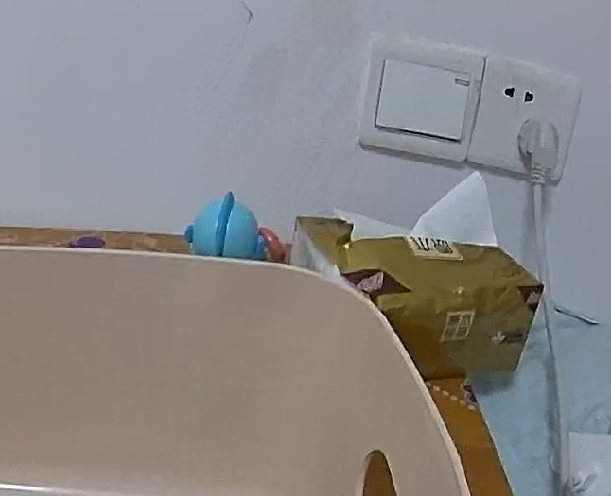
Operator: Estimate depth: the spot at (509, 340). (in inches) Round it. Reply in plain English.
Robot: It's roughly 17 in from the lens.
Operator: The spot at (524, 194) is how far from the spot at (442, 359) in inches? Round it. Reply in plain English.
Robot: It comes to 8 in.
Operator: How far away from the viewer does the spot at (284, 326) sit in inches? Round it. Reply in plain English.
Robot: Somewhere near 10 in.
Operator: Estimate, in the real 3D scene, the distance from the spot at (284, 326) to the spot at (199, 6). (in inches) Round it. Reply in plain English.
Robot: approx 12 in
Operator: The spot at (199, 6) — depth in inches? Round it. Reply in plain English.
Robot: The depth is 19 in.
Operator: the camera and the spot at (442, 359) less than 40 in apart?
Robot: Yep.
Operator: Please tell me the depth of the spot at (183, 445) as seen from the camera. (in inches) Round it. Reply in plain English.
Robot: 11 in, roughly.
